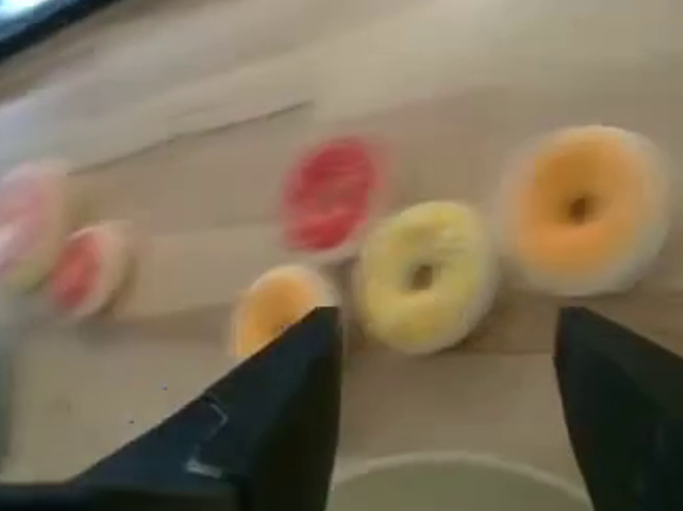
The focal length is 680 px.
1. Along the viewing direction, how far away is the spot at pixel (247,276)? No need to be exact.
29 cm
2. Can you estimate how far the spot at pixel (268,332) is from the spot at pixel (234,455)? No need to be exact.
19 cm
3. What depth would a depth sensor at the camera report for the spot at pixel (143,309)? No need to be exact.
34 cm
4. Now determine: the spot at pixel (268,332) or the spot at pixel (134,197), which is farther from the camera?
the spot at pixel (134,197)
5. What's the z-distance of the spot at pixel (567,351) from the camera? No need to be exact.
10 cm
